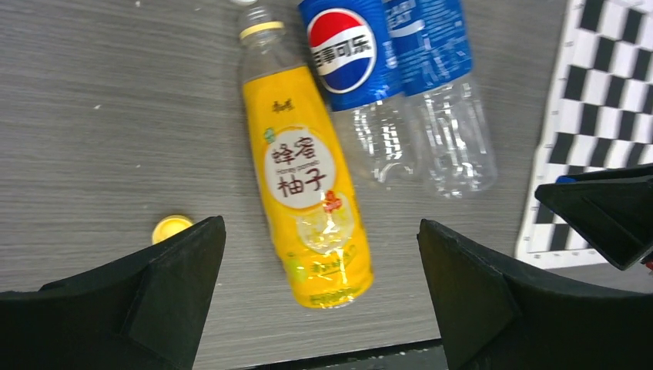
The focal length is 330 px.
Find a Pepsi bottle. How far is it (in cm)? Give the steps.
Location: (349, 42)
Endpoints: (330, 97), (399, 77)
Size in pixels = sqrt((399 - 330)^2 + (97 - 77)^2) = 72 px
Actual size: about 5.0 cm
Depth = focal length * actual size / size in pixels = 330 * 5.0 / 72 = 22.9 cm
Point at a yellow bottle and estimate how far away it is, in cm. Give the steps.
Location: (318, 235)
Endpoints: (256, 167), (338, 145)
Size in pixels = sqrt((338 - 256)^2 + (167 - 145)^2) = 85 px
Actual size: about 6.0 cm
Depth = focal length * actual size / size in pixels = 330 * 6.0 / 85 = 23.3 cm
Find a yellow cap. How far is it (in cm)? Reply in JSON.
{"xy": [175, 223], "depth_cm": 24.6}
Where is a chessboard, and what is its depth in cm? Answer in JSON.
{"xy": [597, 130], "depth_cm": 40.4}
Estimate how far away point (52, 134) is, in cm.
21.4
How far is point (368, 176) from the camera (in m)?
0.260
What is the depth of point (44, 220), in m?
0.222
